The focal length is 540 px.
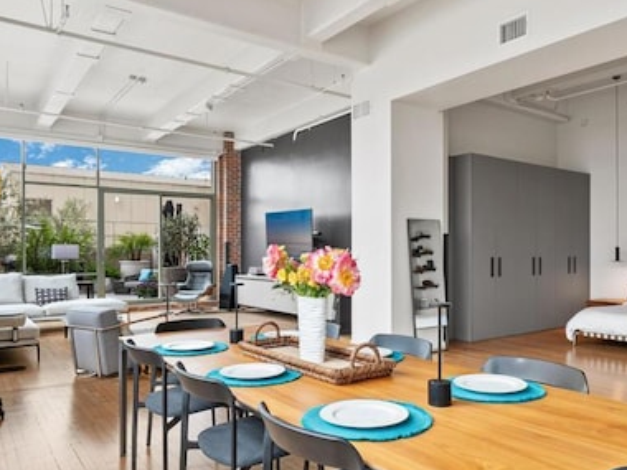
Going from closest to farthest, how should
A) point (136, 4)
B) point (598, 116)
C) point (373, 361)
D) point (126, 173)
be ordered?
point (373, 361) < point (136, 4) < point (598, 116) < point (126, 173)

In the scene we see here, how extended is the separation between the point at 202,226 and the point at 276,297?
2812mm

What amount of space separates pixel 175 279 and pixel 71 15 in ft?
17.3

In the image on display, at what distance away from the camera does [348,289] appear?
7.11 feet

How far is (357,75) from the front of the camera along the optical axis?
6.45m

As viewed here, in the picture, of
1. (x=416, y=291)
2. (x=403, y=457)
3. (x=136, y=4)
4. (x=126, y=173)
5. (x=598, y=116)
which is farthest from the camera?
(x=126, y=173)

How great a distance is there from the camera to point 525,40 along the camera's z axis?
4473 mm

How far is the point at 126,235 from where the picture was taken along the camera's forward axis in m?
10.6

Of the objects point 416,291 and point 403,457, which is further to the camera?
point 416,291

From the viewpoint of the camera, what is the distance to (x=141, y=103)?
927 centimetres

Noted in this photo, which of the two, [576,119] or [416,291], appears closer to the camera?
[416,291]

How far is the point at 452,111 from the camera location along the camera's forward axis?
742 cm

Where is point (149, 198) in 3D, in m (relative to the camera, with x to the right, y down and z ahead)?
(-3.15, -0.69, 10.86)

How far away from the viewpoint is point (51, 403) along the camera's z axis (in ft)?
14.6

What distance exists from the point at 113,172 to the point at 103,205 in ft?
2.14

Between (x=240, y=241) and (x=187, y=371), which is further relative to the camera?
(x=240, y=241)

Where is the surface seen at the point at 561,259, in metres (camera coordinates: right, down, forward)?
(3.81, 0.38, 8.02)

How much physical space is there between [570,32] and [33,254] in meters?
8.85

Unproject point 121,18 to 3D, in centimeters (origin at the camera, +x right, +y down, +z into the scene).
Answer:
(-180, -204, 537)

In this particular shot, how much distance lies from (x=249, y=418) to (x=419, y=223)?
401cm

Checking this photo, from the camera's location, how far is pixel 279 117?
33.2 feet

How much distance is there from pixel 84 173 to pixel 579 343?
8.67 metres

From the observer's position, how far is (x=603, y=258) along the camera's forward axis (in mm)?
8301
